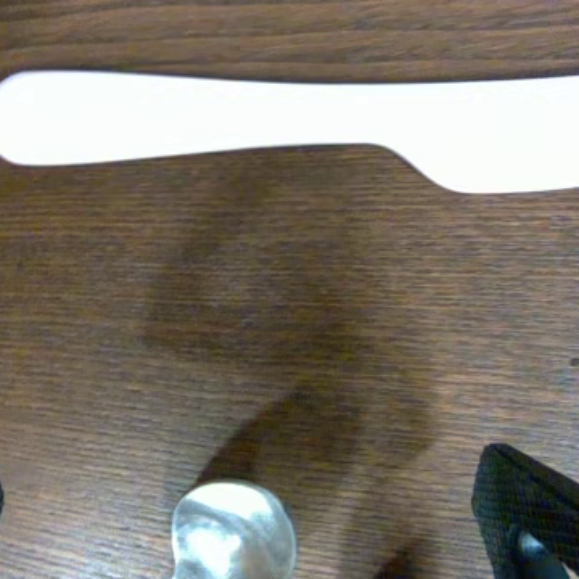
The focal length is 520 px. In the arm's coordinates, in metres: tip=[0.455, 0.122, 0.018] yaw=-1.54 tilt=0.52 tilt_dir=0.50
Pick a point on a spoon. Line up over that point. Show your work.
Spoon: pixel (234, 537)
Spot straight below the gripper: (264, 439)
Gap right in the image ≈ -0.004 m
Gap up in the image ≈ -0.017 m
Image right, in the arm's axes = (cos(yaw), sin(yaw)) = (cos(-1.54), sin(-1.54)) = (0.031, -1.000)
Image up, in the arm's axes = (-sin(yaw), cos(yaw)) = (1.000, 0.031)
Move = gap right * image right + gap up * image up = -0.004 * (0.031, -1.000) + (-0.017) * (1.000, 0.031) = (-0.017, 0.003) m
Target = tip + move = (0.455, 0.122) + (-0.017, 0.003) = (0.438, 0.125) m
Distance to move = sqrt((-0.017)^2 + 0.003^2) = 0.017 m
Lined up before the move (within 0.02 m)? 0.017 < 0.02, so yes
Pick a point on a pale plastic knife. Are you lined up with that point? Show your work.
Pale plastic knife: pixel (566, 131)
Spot straight below the gripper: (264, 439)
Gap right in the image ≈ 0.062 m
Gap up in the image ≈ 0.066 m
Image right, in the arm's axes = (cos(yaw), sin(yaw)) = (cos(-1.54), sin(-1.54)) = (0.031, -1.000)
Image up, in the arm's axes = (-sin(yaw), cos(yaw)) = (1.000, 0.031)
Move = gap right * image right + gap up * image up = 0.062 * (0.031, -1.000) + 0.066 * (1.000, 0.031) = (0.068, -0.060) m
Target = tip + move = (0.455, 0.122) + (0.068, -0.060) = (0.523, 0.062) m
Distance to move = sqrt(0.068^2 + (-0.060)^2) = 0.091 m
Lined up (within 0.02 m)? 0.091 >= 0.02, so no
